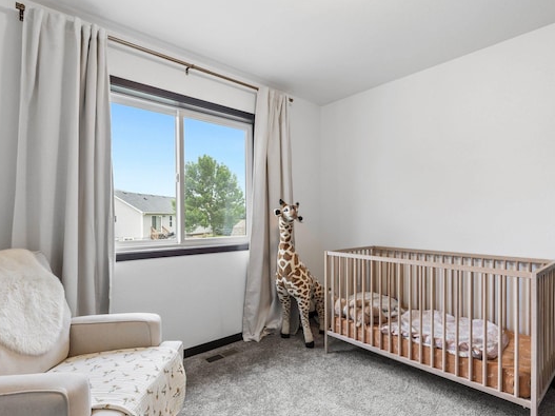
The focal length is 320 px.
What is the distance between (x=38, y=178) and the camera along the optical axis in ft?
5.86

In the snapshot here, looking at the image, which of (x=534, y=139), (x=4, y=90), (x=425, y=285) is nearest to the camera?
(x=4, y=90)

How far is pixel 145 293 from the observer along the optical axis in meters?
2.30

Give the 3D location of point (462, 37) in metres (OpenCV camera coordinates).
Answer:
(1.29, -1.19, 2.22)

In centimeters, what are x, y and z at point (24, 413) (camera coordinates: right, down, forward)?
(-75, 61, 95)

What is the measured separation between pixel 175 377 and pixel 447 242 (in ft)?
7.24

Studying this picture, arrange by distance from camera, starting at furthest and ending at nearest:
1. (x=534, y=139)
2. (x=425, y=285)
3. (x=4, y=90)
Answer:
(x=425, y=285), (x=534, y=139), (x=4, y=90)

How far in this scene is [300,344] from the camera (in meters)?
2.71

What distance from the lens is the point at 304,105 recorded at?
11.4ft

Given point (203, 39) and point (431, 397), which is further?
point (203, 39)

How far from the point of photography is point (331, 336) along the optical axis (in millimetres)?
2694

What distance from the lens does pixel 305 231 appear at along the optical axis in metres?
3.45

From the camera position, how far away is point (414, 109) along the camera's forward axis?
2800 millimetres

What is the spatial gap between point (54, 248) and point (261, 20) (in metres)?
1.88

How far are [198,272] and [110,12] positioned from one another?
1891mm

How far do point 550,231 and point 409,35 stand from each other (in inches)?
62.9

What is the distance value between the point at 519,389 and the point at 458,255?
1043 millimetres

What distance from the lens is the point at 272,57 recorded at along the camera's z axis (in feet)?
8.31

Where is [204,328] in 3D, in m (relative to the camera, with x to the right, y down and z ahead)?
(-0.59, 0.98, 2.61)

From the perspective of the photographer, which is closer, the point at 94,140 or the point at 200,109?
the point at 94,140

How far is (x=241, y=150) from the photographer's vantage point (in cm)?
304

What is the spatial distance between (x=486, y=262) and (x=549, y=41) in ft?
5.03

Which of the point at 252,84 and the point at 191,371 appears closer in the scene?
the point at 191,371
